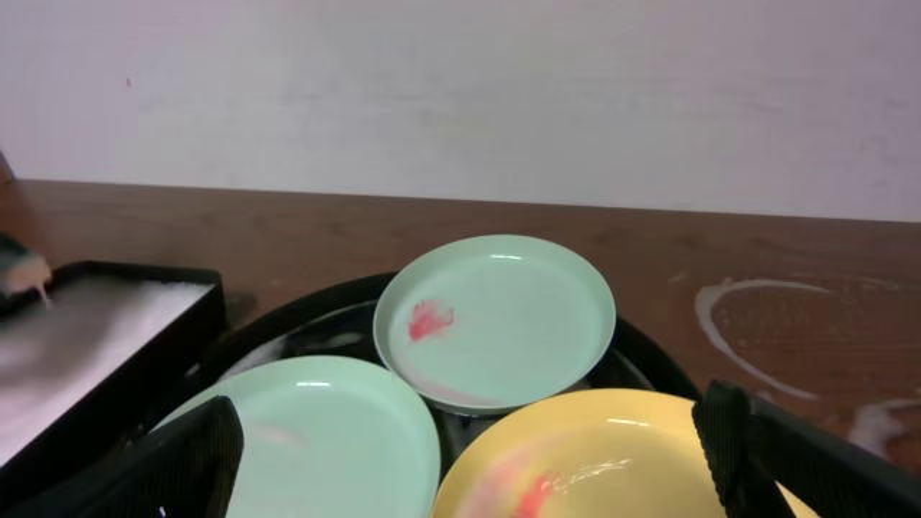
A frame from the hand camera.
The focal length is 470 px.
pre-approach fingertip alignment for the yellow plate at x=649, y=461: right 0.107 m, down 0.140 m
